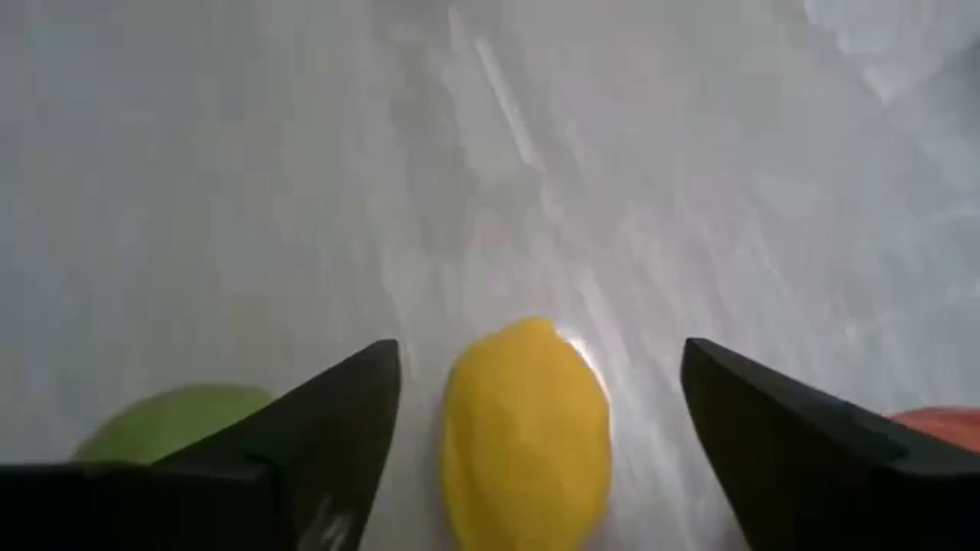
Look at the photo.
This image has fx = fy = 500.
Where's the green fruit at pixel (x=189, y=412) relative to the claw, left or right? My answer: left.
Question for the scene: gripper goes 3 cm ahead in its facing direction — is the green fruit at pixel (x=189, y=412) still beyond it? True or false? True.
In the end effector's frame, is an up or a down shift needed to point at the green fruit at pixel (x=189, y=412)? Shift down.
